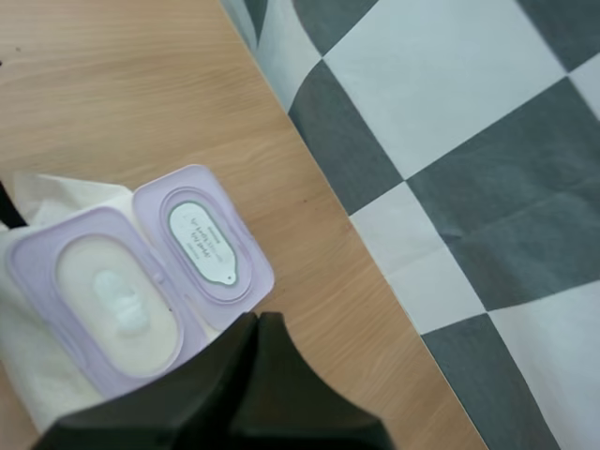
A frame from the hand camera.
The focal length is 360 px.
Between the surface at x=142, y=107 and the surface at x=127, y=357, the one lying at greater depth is the surface at x=142, y=107.
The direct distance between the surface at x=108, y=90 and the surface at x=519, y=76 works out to 0.360 m.
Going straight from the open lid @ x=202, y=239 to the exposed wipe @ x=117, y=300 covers 0.069 m.
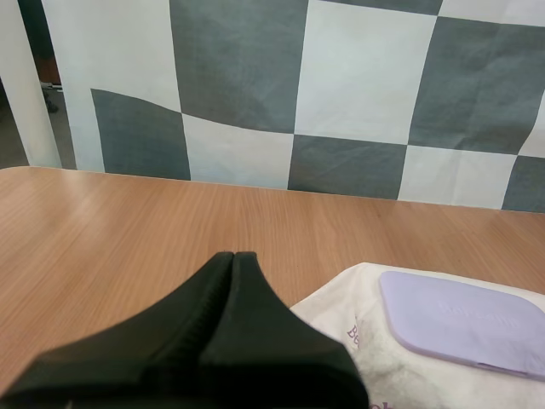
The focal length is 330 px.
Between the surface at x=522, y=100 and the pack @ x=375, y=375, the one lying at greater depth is the surface at x=522, y=100.
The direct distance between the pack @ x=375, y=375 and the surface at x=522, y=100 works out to 0.426 m.
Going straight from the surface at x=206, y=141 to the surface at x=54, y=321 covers 0.276 m.
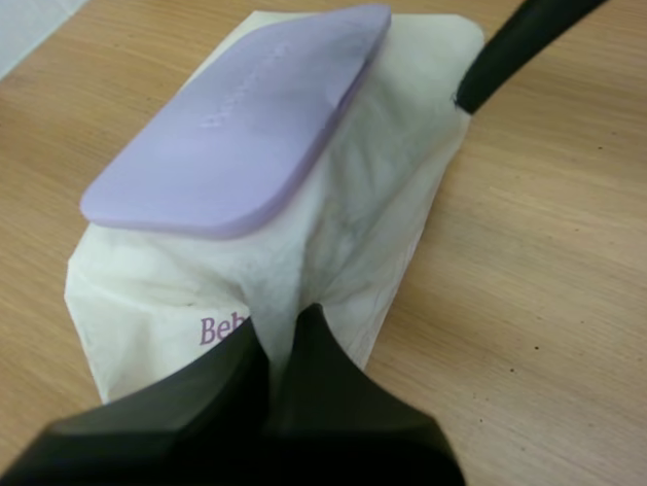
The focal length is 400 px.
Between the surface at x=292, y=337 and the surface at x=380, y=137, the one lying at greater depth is the surface at x=380, y=137.
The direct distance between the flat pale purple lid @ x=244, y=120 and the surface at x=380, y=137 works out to 0.045 m.
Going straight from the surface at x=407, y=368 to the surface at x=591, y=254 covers 0.101 m.
